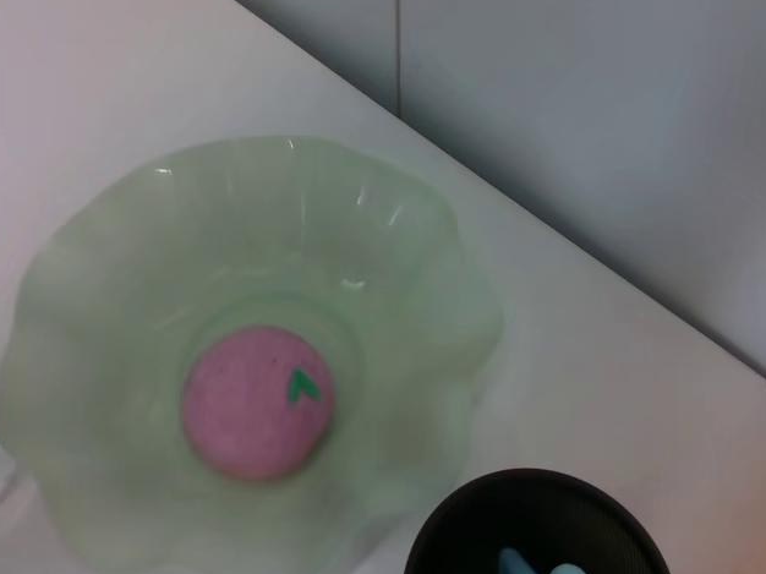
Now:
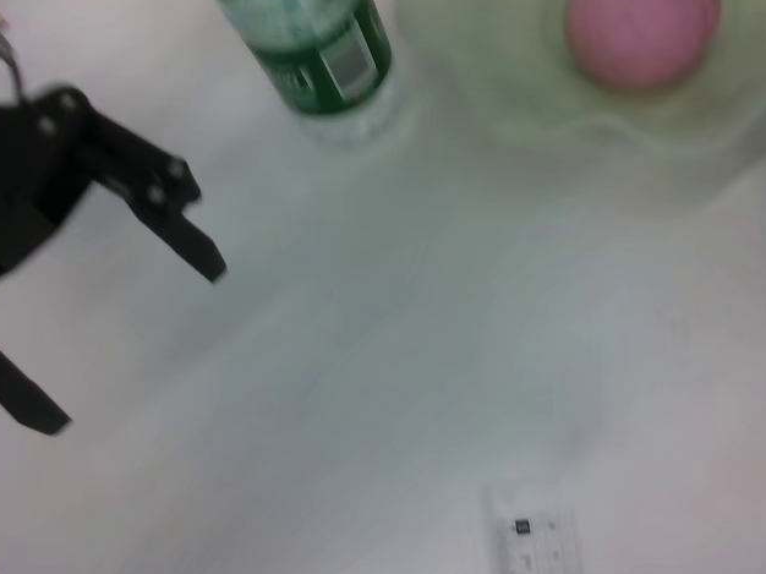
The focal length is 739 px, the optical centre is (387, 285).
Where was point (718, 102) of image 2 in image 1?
[338, 489]
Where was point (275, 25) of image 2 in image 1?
out of view
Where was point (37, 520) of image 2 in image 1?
out of view
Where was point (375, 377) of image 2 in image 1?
out of view
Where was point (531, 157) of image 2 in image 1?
[155, 546]
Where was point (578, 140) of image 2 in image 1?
[204, 526]
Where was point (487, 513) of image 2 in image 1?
out of view
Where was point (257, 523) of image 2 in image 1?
out of view
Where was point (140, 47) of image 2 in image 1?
out of view
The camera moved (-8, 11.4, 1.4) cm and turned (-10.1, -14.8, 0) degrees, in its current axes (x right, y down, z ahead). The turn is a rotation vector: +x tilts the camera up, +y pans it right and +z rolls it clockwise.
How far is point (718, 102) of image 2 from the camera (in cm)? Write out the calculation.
In image 1: (338, 489)
Lens distortion: small
Without the rotation = (338, 489) rotated by (10.1, 14.8, 0) degrees = (530, 355)
Disparity in y = 355 - 102 = 253 px
Pixels from centre = 355 - 285 = 70 px
Depth = (focal length * move down - pixels from centre * move ahead) / disparity = (739 * 11.4 - 70 * 1.4) / 253 = (8424.6 - 98) / 253 = 8326.6 / 253 = 32.9 cm
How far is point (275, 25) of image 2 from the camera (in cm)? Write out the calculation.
In image 1: out of view, so can't triangulate
Depth by eye ~ 29.4 cm
